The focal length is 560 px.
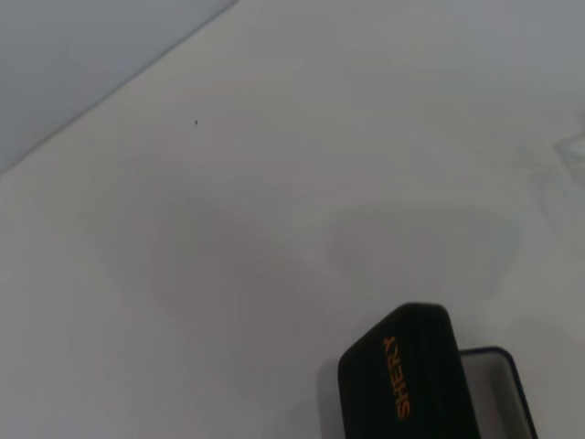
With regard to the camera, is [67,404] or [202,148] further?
[202,148]

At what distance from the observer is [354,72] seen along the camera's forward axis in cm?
38.4

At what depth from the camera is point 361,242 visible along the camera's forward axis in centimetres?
30.9

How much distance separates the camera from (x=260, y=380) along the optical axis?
10.68 inches

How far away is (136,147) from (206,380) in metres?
0.165

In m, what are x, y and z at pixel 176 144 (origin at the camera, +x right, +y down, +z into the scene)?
(-0.071, -0.051, 0.362)

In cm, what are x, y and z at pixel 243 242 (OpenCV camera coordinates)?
(-2.4, 1.2, 31.6)

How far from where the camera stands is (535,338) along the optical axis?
27.1 centimetres

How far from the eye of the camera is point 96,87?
37.7cm

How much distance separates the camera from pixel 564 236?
0.986 ft

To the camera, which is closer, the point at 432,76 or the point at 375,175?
the point at 375,175

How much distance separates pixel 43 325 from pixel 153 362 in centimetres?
6.6

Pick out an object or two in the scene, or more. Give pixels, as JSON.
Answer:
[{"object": "lid", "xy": [406, 375]}]

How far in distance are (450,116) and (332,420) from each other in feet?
0.666

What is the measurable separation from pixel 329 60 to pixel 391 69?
44 millimetres

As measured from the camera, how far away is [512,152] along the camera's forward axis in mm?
335

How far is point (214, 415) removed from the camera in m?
0.264

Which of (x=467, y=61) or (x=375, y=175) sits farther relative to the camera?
(x=467, y=61)
